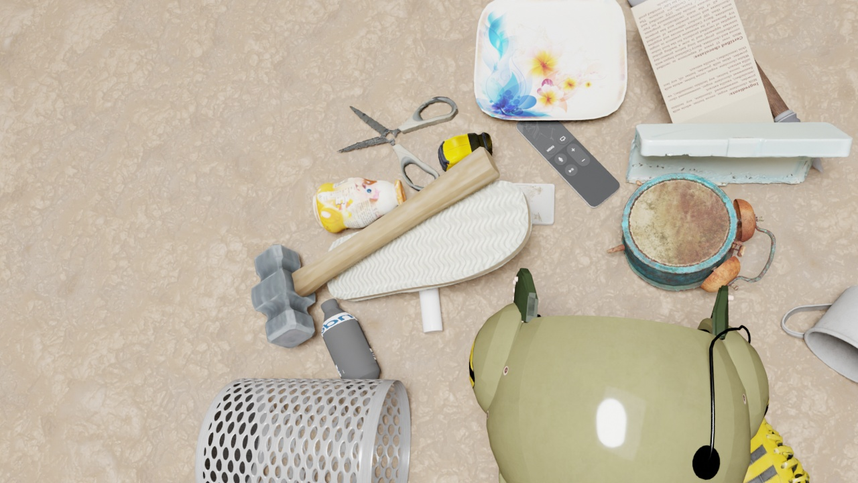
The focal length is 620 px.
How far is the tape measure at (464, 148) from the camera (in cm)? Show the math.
Edges: (438, 157), (491, 138)
True size across the view ≈ 6.8 cm
Size in the image = √((491 - 438)² + (157 - 138)²) = 56 px
Distance = focal length × true size / size in the image = 620 × 6.8 / 56 = 75.3 cm
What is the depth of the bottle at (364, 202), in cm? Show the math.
Edges: (313, 211), (404, 191)
True size across the view ≈ 11.4 cm
Size in the image = √((404 - 313)² + (211 - 191)²) = 93 px
Distance = focal length × true size / size in the image = 620 × 11.4 / 93 = 76.0 cm
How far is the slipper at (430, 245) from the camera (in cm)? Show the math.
Edges: (333, 297), (523, 191)
True size across the view ≈ 24.9 cm
Size in the image = √((523 - 333)² + (297 - 191)²) = 218 px
Distance = focal length × true size / size in the image = 620 × 24.9 / 218 = 70.8 cm
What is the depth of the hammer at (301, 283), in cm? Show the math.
Edges: (266, 334), (483, 147)
True size across the view ≈ 31.9 cm
Size in the image = √((483 - 266)² + (334 - 147)²) = 286 px
Distance = focal length × true size / size in the image = 620 × 31.9 / 286 = 69.2 cm
